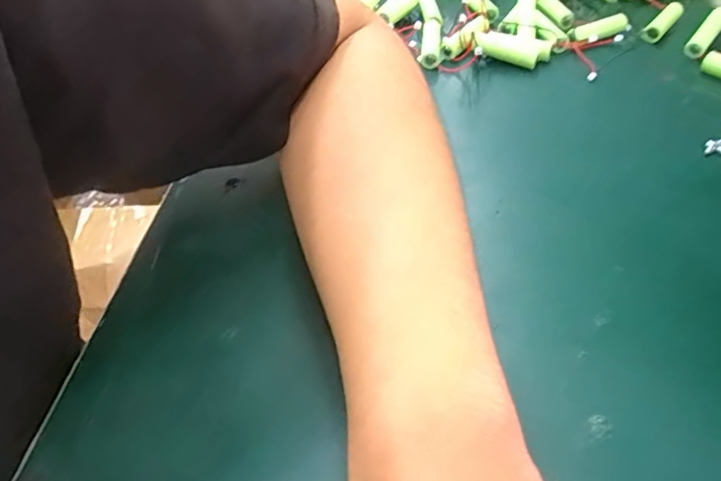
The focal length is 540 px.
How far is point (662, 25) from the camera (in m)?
0.439
